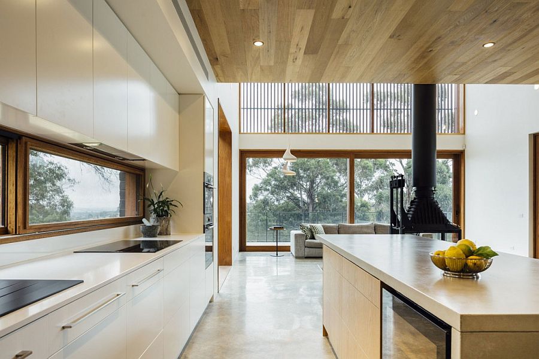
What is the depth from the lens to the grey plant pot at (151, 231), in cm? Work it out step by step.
Edge pixels: (140, 231), (159, 231)
Real size across the line of sight ≈ 16.5 cm
Size in pixels = 159 − 140 = 19 px
Focal length ≈ 370 px
Depth = focal length × real size / size in pixels = 370 × 16.5 / 19 = 321.3 cm
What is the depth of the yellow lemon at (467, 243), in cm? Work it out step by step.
Edge pixels: (458, 241), (477, 248)
Real size across the line of sight ≈ 8.5 cm
Size in pixels = √((477 − 458)² + (248 − 241)²) = 20 px
Depth = focal length × real size / size in pixels = 370 × 8.5 / 20 = 157.2 cm
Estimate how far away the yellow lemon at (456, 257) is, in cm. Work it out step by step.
Edge pixels: (455, 245), (455, 272)
Real size across the line of sight ≈ 10.5 cm
Size in pixels = 272 − 245 = 27 px
Depth = focal length × real size / size in pixels = 370 × 10.5 / 27 = 143.9 cm
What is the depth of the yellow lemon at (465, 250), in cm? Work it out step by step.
Edge pixels: (459, 243), (471, 255)
Real size across the line of sight ≈ 6.7 cm
Size in pixels = √((471 − 459)² + (255 − 243)²) = 17 px
Depth = focal length × real size / size in pixels = 370 × 6.7 / 17 = 145.8 cm
